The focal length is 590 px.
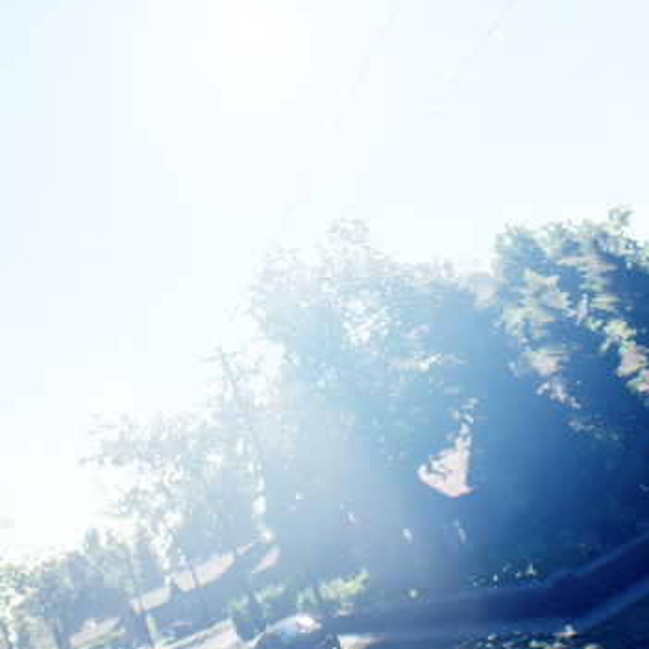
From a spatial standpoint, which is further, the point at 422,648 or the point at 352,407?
the point at 352,407

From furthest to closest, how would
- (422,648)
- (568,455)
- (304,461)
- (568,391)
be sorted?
(304,461)
(568,391)
(568,455)
(422,648)

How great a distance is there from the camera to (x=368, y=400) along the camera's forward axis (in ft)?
83.4

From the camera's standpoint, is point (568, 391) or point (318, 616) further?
point (318, 616)

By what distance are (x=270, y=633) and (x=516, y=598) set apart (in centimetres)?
988

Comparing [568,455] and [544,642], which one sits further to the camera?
[568,455]

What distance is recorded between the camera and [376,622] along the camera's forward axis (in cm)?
2507

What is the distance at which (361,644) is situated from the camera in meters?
23.0

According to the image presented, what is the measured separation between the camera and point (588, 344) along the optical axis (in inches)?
893

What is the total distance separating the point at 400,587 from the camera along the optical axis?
2385cm

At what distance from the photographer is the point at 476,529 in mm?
33163

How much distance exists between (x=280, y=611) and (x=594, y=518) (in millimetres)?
31426

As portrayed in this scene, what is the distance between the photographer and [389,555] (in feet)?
151

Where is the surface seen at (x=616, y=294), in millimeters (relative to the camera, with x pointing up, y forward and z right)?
(1274, 25432, 10987)

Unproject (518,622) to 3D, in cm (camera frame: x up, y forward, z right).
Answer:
(-783, 1760, 487)

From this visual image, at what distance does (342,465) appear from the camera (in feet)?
79.2

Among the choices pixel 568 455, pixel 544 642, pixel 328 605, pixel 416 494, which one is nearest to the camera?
pixel 544 642

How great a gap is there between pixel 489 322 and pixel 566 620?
8722 mm

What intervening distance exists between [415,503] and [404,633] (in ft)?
17.3

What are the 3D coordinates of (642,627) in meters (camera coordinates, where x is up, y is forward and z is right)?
(-5.88, 13.46, 6.00)

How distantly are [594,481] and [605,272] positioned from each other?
11048 mm

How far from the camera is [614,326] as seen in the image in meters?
25.4

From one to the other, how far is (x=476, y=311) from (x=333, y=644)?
514 inches
